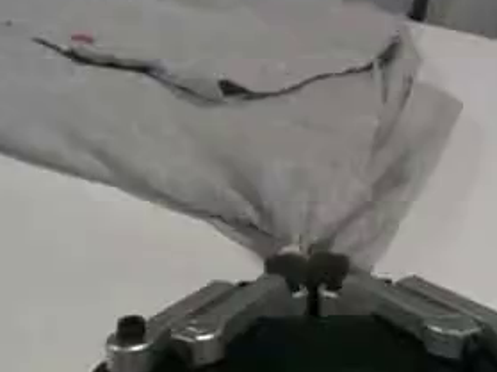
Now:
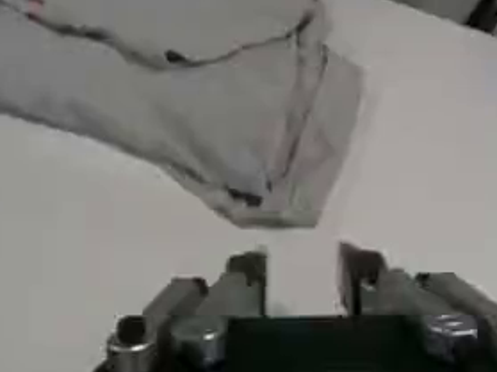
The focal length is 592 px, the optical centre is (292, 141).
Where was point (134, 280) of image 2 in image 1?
out of view
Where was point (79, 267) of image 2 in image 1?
out of view
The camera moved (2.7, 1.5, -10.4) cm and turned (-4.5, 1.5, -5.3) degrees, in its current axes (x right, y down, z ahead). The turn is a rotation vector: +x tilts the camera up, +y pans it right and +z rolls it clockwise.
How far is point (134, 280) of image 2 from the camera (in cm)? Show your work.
In image 1: out of view, so can't triangulate
Estimated depth: about 25.7 cm
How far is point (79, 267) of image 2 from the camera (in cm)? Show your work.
In image 1: out of view, so can't triangulate
Estimated depth: about 25.7 cm
